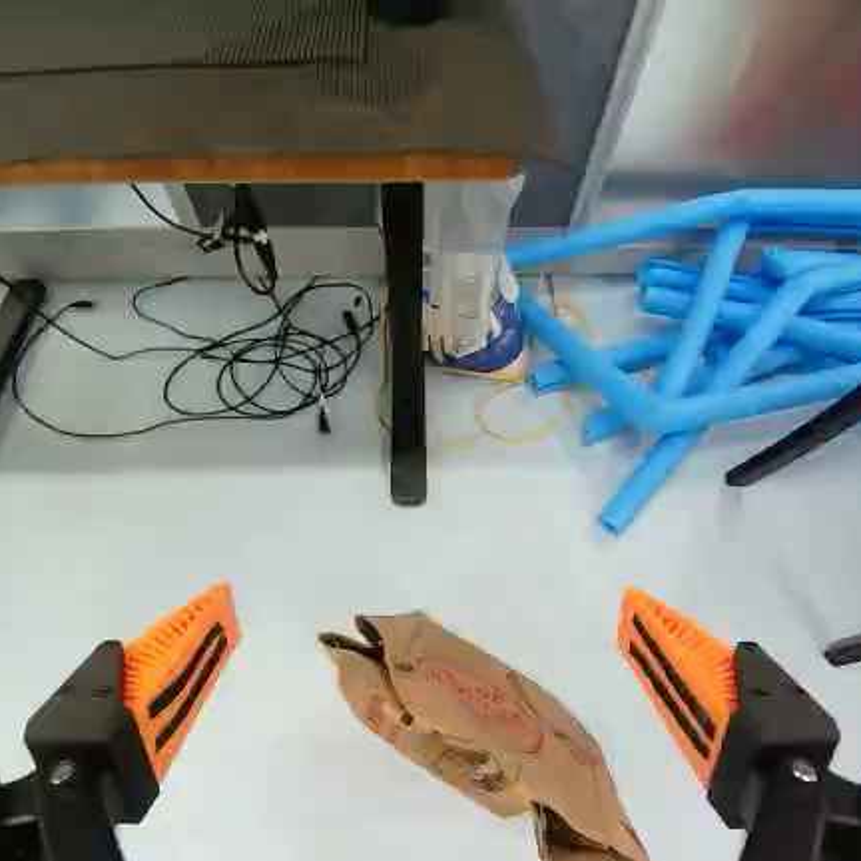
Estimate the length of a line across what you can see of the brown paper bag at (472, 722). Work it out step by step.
Real size ≈ 33.3 cm
Opposite edges: (367, 642), (645, 853)
Apparent size = √((645 - 367)² + (853 - 642)²) = 349 px
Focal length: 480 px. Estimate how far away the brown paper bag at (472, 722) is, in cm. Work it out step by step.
Distance = focal length × real size / apparent size = 480 × 33.3 / 349 = 45.8 cm
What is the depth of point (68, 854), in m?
0.088
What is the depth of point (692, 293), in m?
0.996
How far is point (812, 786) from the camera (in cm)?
10.1
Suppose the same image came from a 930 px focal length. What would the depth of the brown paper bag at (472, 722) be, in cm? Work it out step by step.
Distance = focal length × real size / apparent size = 930 × 33.3 / 349 = 88.7 cm
